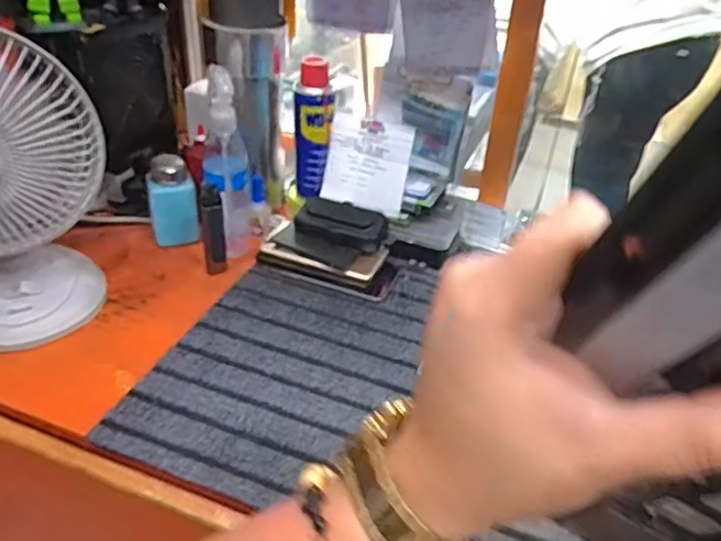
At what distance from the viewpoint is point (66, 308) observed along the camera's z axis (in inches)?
25.51

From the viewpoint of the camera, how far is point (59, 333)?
63.6cm

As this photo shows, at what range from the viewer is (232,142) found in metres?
0.709

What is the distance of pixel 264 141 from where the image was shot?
77.5 centimetres

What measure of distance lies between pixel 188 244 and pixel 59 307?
0.171 meters

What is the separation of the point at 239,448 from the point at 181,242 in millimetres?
322

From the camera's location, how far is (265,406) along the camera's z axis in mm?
569

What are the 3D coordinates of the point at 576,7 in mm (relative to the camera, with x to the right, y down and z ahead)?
(533, -650, 1505)

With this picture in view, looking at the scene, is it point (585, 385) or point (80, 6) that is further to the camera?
point (80, 6)

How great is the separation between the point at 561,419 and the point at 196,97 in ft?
2.374

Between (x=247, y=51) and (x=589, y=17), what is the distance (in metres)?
1.121

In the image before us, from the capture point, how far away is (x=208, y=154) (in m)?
0.716

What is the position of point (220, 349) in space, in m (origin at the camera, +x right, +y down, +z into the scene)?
(-0.139, 0.078, 0.623)

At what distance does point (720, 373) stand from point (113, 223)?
0.762 meters

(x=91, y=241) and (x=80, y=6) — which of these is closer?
(x=80, y=6)

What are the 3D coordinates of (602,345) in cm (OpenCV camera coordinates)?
(8.1, 2.5, 20.3)

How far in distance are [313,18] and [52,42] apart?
28.8cm

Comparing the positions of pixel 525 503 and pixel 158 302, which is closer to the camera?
pixel 525 503

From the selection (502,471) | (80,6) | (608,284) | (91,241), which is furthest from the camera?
(91,241)

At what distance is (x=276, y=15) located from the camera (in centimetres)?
71.4

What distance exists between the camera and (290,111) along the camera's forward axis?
0.793 m

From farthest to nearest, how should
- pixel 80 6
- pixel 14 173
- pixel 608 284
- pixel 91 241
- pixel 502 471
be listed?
pixel 91 241, pixel 80 6, pixel 14 173, pixel 502 471, pixel 608 284

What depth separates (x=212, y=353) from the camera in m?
0.616
